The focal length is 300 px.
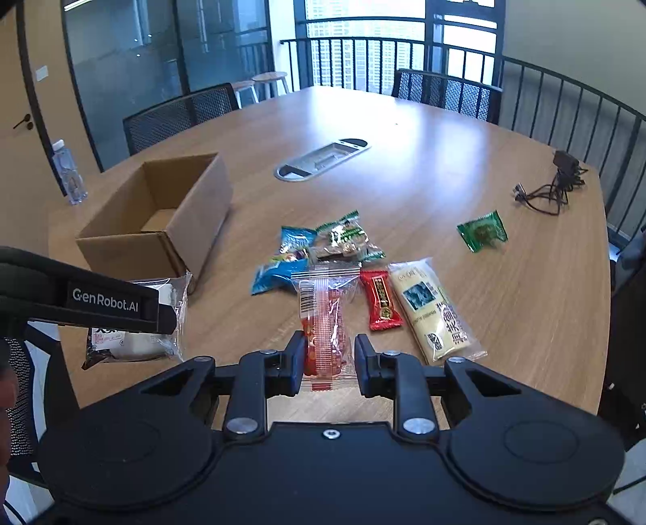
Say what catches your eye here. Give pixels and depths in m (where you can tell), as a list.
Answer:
- red bar (380, 301): 0.305 m
- metal cable hatch (321, 160)
- clear red-striped snack bag (325, 323)
- long pale-yellow pack (434, 311): 0.277 m
- black cable (553, 190)

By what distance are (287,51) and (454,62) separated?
4.895ft

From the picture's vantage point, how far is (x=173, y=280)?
187mm

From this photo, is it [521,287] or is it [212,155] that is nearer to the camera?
[521,287]

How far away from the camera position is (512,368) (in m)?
0.252

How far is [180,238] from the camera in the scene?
0.972 feet

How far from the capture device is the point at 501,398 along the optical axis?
6.1 centimetres

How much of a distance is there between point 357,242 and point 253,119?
2.297ft

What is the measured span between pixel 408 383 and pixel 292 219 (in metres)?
0.384

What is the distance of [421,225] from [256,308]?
256 millimetres

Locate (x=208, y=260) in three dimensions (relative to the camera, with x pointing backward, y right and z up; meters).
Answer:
(-0.382, -0.165, 0.010)

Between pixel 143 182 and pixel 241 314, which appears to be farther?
pixel 143 182

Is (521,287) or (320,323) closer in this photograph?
(320,323)

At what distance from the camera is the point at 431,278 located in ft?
1.005

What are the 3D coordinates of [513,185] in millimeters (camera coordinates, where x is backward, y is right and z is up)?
(-506, 363, 163)

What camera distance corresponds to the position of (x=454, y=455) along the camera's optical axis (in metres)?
0.046

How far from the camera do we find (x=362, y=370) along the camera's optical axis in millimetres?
104

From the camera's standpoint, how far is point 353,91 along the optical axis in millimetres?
1049
